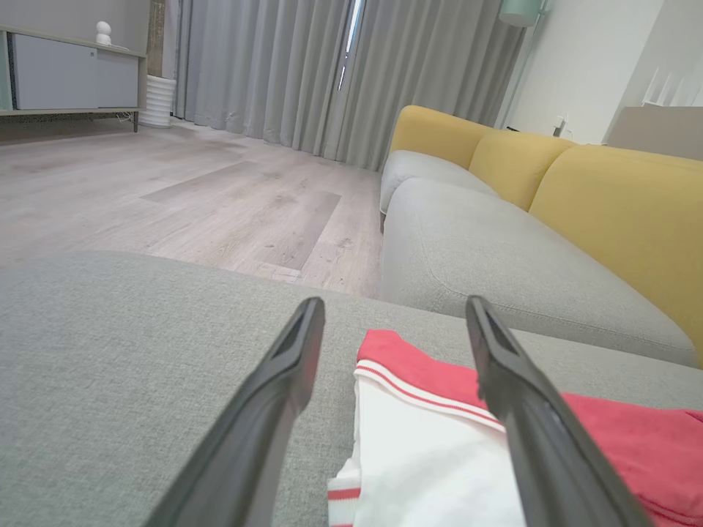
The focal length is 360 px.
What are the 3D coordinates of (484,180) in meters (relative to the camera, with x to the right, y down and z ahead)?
(0.834, -0.525, 2.193)

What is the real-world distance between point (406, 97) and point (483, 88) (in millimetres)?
721

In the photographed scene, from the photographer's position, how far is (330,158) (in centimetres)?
359.5

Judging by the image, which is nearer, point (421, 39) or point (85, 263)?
point (85, 263)

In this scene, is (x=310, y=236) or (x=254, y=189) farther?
(x=254, y=189)

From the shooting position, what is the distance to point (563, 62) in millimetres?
2184

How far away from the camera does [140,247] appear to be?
1.145 meters

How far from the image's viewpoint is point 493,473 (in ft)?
0.545

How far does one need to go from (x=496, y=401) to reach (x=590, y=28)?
8.850 feet

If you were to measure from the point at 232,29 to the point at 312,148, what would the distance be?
1.175m

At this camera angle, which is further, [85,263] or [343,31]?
[343,31]

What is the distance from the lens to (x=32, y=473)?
0.163 meters

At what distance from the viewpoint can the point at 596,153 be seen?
120.2 cm

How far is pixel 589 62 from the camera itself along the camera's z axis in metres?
1.878

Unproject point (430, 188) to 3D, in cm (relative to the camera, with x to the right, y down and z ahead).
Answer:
(28.2, -26.7, 125.8)

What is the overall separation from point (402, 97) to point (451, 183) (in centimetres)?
208.2

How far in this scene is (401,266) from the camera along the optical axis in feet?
2.493

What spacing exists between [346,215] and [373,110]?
1.890 m

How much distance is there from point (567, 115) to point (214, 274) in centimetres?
229.6

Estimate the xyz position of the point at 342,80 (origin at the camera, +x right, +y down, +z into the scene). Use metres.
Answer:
(-0.078, -1.666, 3.340)

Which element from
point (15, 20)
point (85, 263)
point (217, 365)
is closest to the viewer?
point (217, 365)

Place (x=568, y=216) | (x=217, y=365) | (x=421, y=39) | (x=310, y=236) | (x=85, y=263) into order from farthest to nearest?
(x=421, y=39)
(x=310, y=236)
(x=568, y=216)
(x=85, y=263)
(x=217, y=365)

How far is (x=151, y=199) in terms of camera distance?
1536 millimetres
